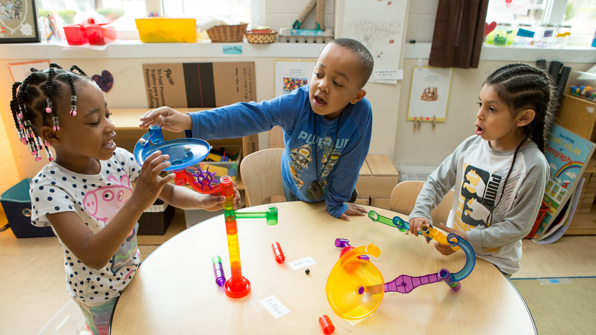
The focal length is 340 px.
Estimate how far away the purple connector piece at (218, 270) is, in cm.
103.5
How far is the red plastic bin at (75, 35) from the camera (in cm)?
227.9
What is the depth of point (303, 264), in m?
1.11
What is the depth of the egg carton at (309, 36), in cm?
237.5
